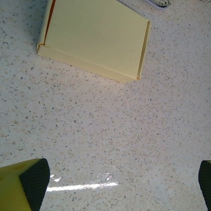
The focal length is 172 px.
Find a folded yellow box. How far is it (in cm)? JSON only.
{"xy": [95, 37], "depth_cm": 23.3}
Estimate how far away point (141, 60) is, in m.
0.275
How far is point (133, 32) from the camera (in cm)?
26.5
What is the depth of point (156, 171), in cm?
35.9
